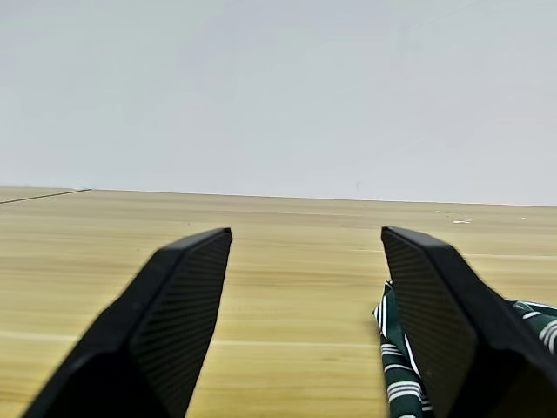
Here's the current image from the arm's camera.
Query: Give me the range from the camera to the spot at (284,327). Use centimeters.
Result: approx. 21.2 centimeters
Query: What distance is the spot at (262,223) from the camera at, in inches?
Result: approx. 19.1 inches
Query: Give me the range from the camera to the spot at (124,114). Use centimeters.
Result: approx. 54.5 centimeters
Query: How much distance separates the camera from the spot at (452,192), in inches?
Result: approx. 23.0 inches
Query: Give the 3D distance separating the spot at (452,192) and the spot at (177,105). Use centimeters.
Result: approx. 61.5 centimeters
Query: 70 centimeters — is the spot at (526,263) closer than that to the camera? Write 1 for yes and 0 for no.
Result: 1
